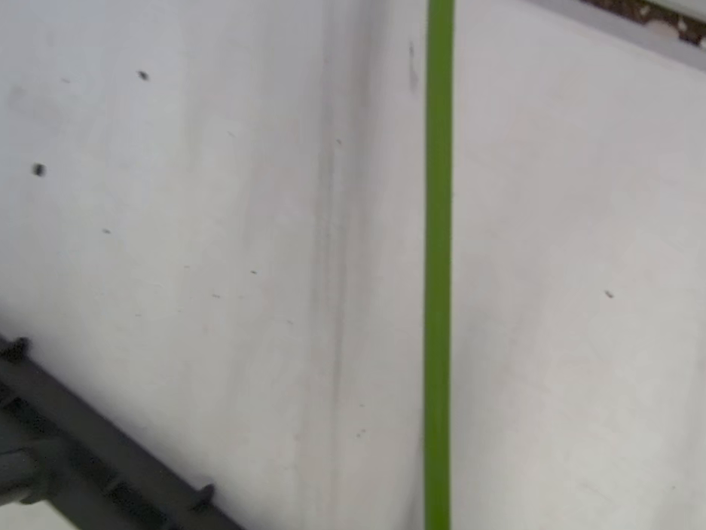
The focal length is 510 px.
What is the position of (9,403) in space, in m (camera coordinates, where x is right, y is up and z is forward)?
(-0.126, -0.050, 0.210)

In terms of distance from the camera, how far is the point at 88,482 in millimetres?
189

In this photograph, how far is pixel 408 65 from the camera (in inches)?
7.22

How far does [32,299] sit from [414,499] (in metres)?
0.180

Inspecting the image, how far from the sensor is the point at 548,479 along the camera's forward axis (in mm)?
148

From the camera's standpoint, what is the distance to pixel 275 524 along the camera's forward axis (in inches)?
7.17

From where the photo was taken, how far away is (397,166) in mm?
181

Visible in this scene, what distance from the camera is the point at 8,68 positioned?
0.258 meters

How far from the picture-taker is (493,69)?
17.1cm

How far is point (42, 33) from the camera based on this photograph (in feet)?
0.828

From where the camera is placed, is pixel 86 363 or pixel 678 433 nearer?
pixel 678 433

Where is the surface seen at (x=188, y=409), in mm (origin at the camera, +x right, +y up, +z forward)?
(-61, -52, 202)

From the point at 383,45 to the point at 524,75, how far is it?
5.1 centimetres

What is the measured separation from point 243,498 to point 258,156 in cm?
11.9

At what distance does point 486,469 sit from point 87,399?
0.163 meters

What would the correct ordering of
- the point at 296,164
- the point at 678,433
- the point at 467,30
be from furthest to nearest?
1. the point at 296,164
2. the point at 467,30
3. the point at 678,433

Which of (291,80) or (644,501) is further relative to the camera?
(291,80)

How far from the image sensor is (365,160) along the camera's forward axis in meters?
0.186

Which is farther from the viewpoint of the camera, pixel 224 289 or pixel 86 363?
pixel 86 363

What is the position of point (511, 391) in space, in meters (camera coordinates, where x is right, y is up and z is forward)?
(0.052, -0.038, 0.156)

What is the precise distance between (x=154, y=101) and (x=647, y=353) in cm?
20.5

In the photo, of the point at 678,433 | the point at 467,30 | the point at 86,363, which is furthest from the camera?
the point at 86,363

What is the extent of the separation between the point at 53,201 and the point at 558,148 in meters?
0.206
